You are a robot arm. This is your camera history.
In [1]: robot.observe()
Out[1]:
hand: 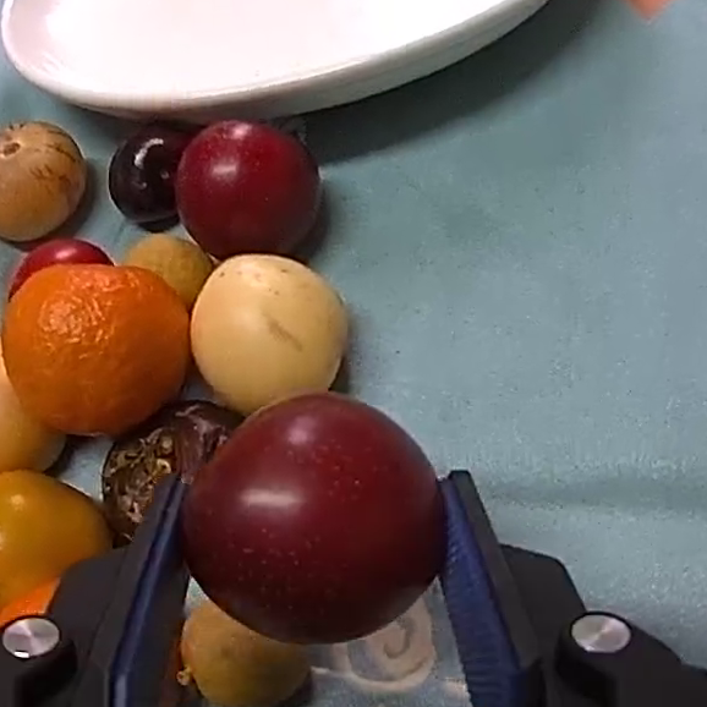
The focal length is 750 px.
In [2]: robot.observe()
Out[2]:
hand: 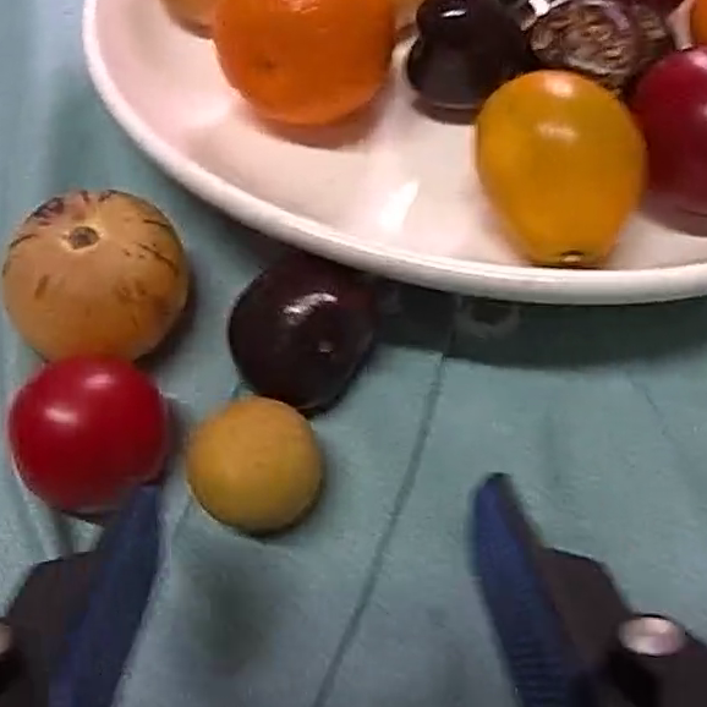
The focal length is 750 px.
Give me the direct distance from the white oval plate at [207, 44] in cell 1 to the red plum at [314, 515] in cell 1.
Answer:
My estimate is 22.3 cm.
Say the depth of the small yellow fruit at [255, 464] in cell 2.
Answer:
I'd say 13.3 cm.
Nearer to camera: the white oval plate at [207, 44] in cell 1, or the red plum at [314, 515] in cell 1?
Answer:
The closer one is the red plum.
